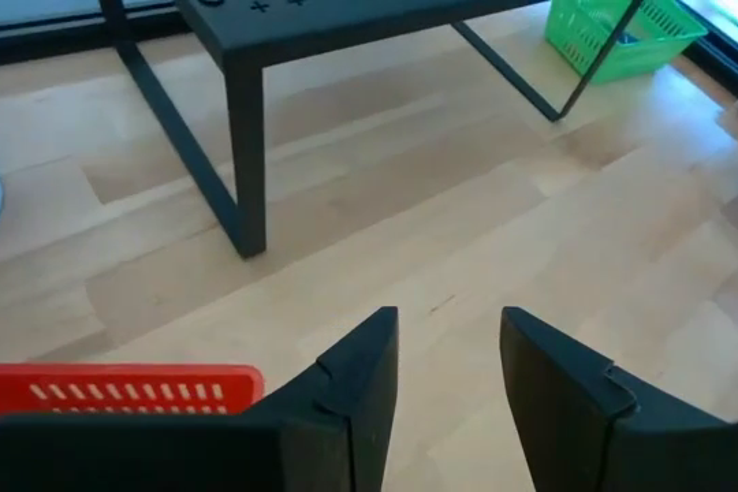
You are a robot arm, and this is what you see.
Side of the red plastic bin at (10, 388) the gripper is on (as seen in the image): right
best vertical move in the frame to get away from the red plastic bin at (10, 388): up
